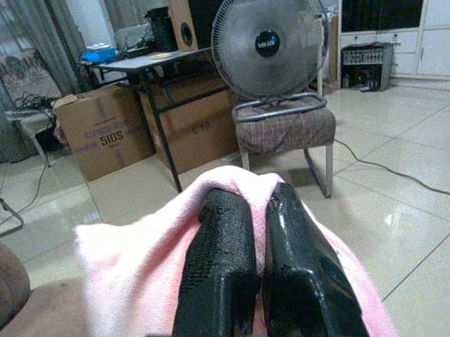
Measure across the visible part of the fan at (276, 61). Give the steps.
True size ≈ 42.7 cm
Edge pixels: (214, 61), (317, 61)
Apparent size = 317 - 214 = 103 px
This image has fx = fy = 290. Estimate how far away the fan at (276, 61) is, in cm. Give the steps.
Depth = focal length * true size / apparent size = 290 * 42.7 / 103 = 120.2 cm
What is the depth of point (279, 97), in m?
1.37
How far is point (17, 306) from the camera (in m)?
0.65
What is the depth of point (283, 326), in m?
0.06
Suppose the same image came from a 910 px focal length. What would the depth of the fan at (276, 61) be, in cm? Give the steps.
Depth = focal length * true size / apparent size = 910 * 42.7 / 103 = 377.3 cm
